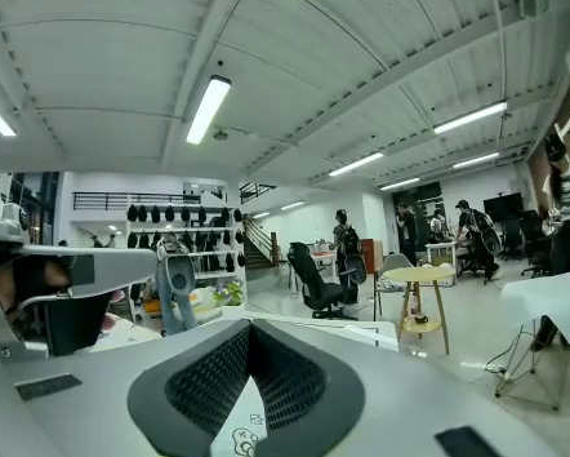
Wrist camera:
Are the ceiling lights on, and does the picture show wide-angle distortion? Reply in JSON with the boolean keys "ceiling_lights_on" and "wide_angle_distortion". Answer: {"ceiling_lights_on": true, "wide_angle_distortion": true}
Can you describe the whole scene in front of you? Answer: I see a large, bright indoor workspace with a white ceiling, office chairs, tables and a staircase towards the back. Several people are standing around the room, and a white shelving unit holds rows of dark items. A grey and black gripper fills the bottom of the view.
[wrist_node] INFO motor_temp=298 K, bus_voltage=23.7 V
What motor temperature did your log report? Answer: 298 K
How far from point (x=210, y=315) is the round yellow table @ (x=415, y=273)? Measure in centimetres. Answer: 214 cm
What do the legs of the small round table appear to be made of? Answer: Light-coloured wood
